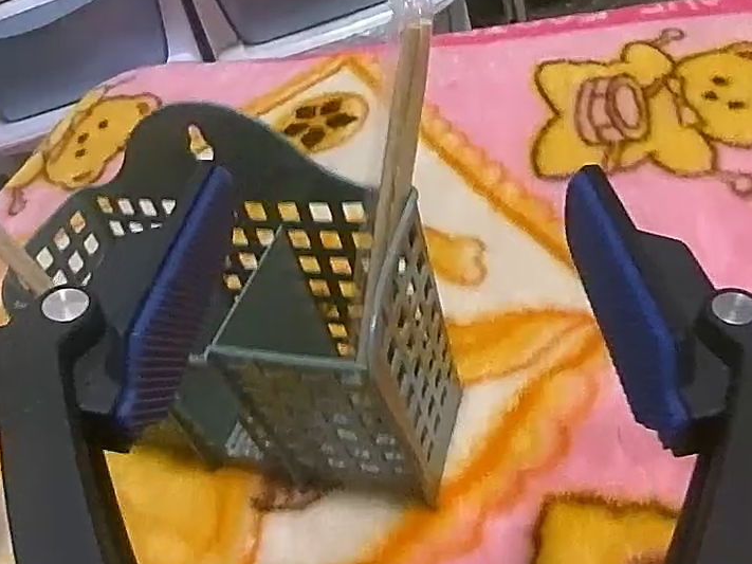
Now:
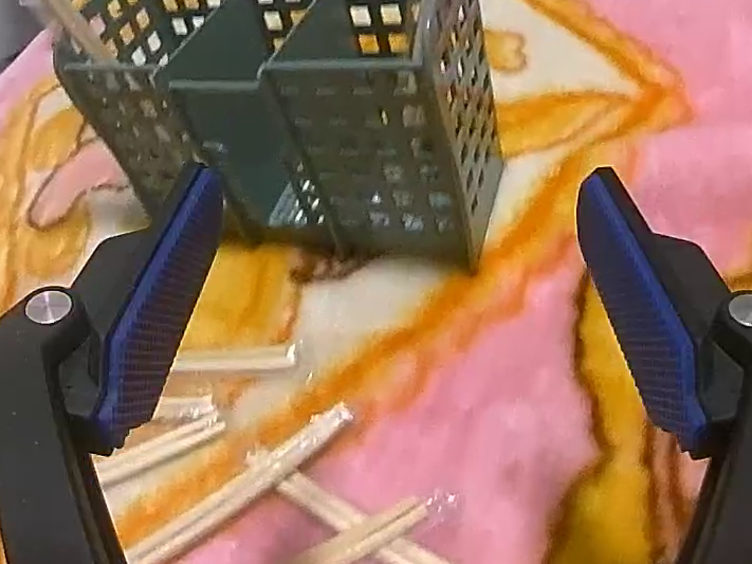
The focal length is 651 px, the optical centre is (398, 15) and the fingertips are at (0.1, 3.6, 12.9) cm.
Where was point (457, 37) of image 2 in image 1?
[405, 319]
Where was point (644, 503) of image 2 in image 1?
out of view
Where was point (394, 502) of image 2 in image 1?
out of view
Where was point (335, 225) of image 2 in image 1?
[292, 462]
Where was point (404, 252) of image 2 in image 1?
[362, 485]
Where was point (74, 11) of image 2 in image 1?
[18, 248]
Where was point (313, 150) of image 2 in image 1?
[264, 410]
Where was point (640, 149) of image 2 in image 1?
[600, 381]
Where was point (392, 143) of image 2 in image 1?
[343, 413]
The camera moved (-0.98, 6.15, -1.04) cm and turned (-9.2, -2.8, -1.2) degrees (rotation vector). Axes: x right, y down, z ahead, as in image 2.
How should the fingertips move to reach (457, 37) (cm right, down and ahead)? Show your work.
Same point in image 1: (405, 319)
Lens distortion: too large to triangulate
Estimated depth: about 23.4 cm
Right of the camera = (x - centre x) * depth / focal length = (457 - 398) * 23.4 / 651 = 2.1 cm
Down from the camera = (y - centre y) * depth / focal length = (37 - 15) * 23.4 / 651 = 0.8 cm
Offset = (right, down, depth) - fingertips = (2.1, 0.8, 23.4) - (0.1, 3.6, 12.9) = (2.0, -2.8, 10.5) cm
Is that point where the fingertips would close? no
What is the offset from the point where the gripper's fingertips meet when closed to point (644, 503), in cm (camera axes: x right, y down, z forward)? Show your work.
Same point in image 1: out of view, so can't triangulate
Estimated depth: about 14.9 cm
Right of the camera: about 7.7 cm
Down from the camera: about 15.1 cm
Offset = (right, down, depth) - fingertips = (7.7, 15.1, 14.9) - (0.1, 3.6, 12.9) = (7.6, 11.5, 2.0) cm
Is that point where the fingertips would close? no
